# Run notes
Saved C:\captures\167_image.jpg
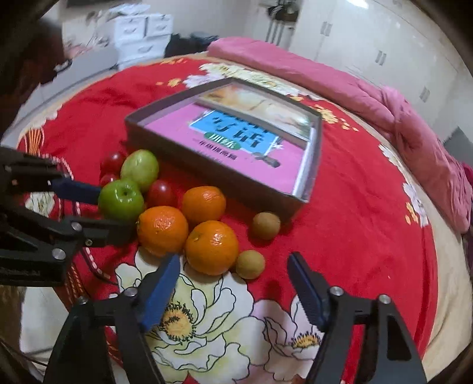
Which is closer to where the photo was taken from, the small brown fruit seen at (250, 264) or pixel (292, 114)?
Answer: Looking at the small brown fruit seen at (250, 264) and pixel (292, 114), what sits nearer the lens is the small brown fruit seen at (250, 264).
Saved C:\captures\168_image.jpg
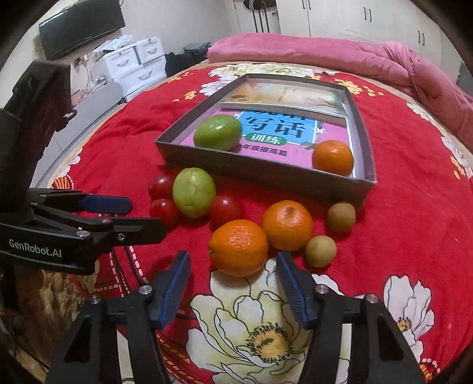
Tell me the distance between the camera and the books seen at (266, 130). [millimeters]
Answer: The z-distance from the camera to the books seen at (266, 130) is 216 mm.
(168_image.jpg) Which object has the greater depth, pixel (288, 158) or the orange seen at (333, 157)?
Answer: Comparing the orange seen at (333, 157) and pixel (288, 158), the more distant object is pixel (288, 158).
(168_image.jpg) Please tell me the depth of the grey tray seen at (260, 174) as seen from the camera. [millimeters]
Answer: The photo places the grey tray seen at (260, 174) at a depth of 154 mm.
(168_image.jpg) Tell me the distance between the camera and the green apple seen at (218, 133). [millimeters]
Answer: The camera's distance to the green apple seen at (218, 133) comes out to 172 mm.
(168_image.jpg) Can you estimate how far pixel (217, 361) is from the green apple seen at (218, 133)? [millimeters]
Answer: The real-world distance between the green apple seen at (218, 133) and pixel (217, 361) is approximately 201 mm.
